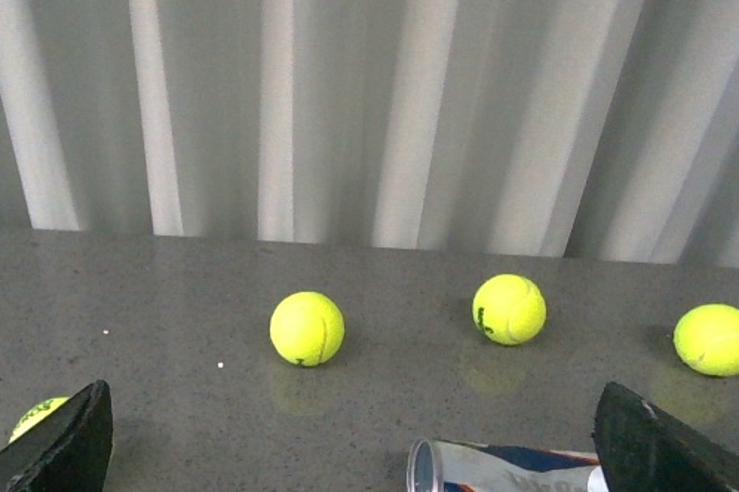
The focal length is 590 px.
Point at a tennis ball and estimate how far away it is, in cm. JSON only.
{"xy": [718, 341], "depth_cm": 52.7}
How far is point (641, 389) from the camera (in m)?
0.546
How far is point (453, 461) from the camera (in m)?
0.376
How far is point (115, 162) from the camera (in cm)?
74.3
